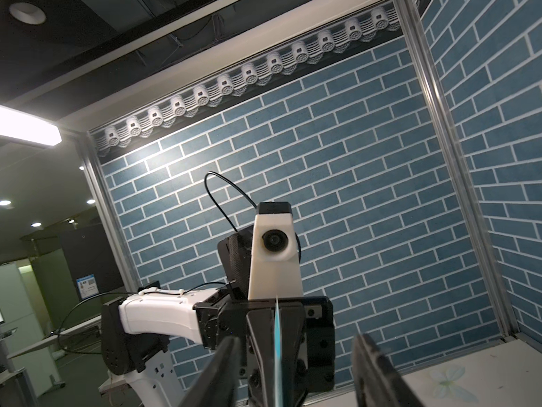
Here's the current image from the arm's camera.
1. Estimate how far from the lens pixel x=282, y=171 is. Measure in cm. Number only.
68.0
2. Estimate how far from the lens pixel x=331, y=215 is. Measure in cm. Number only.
66.8
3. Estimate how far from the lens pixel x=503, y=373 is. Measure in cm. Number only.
47.3
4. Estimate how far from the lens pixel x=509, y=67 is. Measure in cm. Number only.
40.9
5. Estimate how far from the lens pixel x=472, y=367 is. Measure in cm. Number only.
52.0
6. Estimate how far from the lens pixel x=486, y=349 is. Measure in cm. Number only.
54.7
